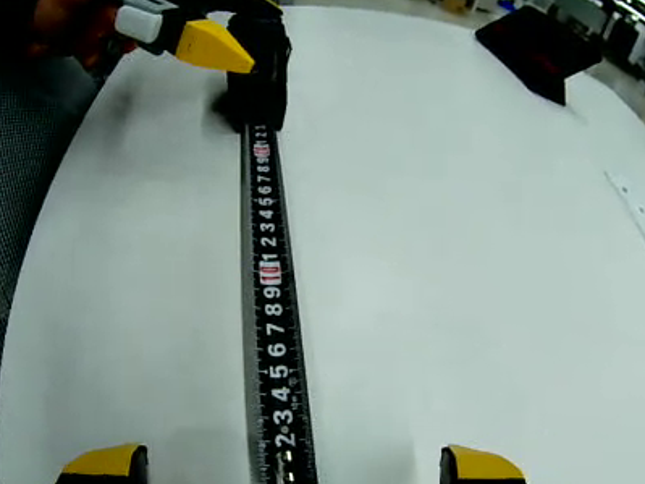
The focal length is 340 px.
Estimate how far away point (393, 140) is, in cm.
24.4
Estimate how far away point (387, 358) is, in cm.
16.0
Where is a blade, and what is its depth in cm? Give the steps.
Pixel: (269, 290)
Endpoints: (244, 313), (297, 307)
Size in the image = sqrt((297 - 244)^2 + (313 - 307)^2) = 53 px
Actual size ≈ 2.6 cm
Distance = focal length * actual size / size in the image = 340 * 2.6 / 53 = 16.7 cm
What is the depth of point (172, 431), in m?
0.139
